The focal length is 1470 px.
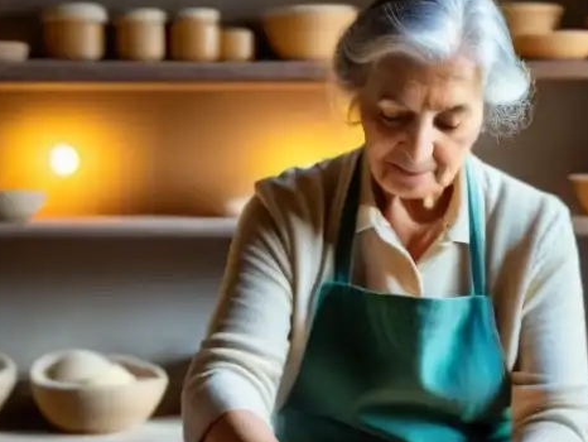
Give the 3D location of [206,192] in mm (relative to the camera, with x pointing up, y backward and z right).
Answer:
(70, -3705, -219)

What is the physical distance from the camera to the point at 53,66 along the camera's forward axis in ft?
11.2

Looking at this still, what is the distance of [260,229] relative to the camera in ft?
7.06

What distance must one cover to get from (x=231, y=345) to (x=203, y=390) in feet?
0.30

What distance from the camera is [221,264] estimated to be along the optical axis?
373 cm

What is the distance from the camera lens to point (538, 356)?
6.79 ft

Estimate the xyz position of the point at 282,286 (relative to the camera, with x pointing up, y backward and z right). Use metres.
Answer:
(-0.09, -2.13, -0.02)

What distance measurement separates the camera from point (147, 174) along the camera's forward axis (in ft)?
12.2

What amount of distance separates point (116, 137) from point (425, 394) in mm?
1743

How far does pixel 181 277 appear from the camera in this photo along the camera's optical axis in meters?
3.74

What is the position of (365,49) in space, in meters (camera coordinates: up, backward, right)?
(0.23, -1.96, 0.09)

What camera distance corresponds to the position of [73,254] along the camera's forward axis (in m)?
3.75

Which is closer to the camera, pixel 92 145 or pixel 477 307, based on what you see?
pixel 477 307

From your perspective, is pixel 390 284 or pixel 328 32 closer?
pixel 390 284

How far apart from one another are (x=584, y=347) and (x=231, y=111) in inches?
69.5

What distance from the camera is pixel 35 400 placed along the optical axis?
3537 millimetres

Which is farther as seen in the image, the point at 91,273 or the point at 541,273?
the point at 91,273

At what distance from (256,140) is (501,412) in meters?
1.64

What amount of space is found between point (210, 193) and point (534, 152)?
824mm

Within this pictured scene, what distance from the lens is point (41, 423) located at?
3.52 metres

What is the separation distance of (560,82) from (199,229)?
39.1 inches
